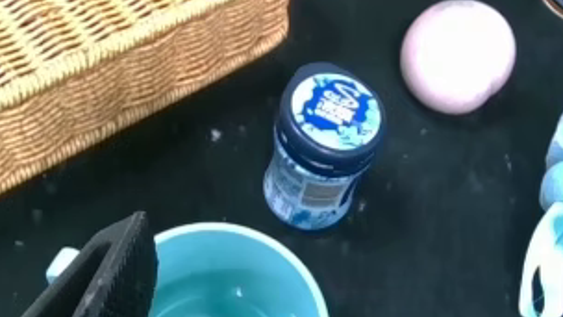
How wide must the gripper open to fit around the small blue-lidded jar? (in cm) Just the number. 4.5
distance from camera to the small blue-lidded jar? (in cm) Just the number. 25.9
